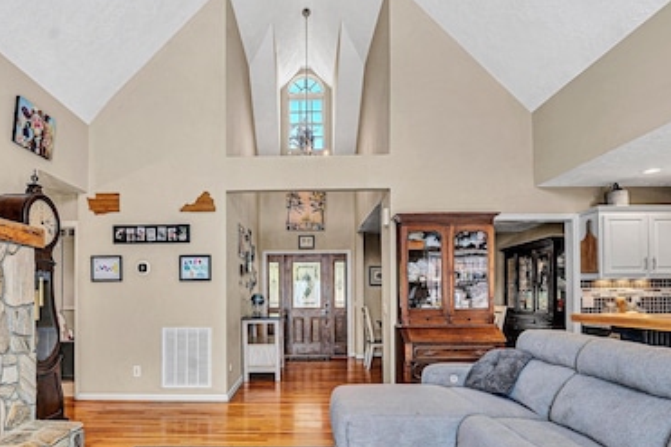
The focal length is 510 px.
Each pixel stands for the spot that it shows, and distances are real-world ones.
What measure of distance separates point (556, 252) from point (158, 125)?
15.5ft

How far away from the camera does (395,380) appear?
17.1 feet

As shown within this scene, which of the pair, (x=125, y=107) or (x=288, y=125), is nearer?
(x=125, y=107)

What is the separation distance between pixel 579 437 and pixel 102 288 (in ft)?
14.3

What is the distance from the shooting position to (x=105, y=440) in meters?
3.51

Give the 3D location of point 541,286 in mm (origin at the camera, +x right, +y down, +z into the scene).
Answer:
(2541, 829, 6800)

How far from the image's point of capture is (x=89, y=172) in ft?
16.7

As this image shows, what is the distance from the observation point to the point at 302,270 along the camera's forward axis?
8.98m

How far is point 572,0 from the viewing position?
4323 millimetres

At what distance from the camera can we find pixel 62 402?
3817 mm

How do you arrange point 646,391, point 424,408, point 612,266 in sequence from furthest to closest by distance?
1. point 612,266
2. point 424,408
3. point 646,391

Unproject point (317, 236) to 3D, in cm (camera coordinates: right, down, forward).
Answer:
(-36, 25, 904)

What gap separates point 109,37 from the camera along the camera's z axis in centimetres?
459

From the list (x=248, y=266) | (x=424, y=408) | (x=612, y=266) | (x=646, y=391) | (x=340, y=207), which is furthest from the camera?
(x=340, y=207)

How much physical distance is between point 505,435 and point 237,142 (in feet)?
15.4

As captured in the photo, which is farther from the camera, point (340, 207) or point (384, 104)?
point (340, 207)

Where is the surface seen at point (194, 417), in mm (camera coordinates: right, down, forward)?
(-1258, 1721, 4294)

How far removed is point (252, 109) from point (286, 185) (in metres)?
3.08

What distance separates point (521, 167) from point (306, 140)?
4486 millimetres

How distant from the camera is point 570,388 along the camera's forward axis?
291 centimetres

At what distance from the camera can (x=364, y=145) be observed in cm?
766

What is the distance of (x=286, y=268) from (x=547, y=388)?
6.21 m

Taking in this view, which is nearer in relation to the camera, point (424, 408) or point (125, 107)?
point (424, 408)
